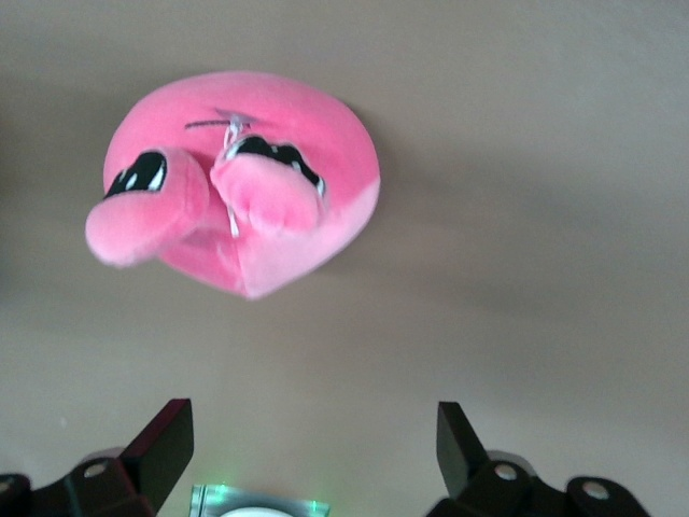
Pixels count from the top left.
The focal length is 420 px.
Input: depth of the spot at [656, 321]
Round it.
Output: 17 inches.
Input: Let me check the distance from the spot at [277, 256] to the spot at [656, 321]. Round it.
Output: 16 inches.
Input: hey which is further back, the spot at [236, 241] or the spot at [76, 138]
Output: The spot at [76, 138].
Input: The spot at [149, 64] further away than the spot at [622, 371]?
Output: No.
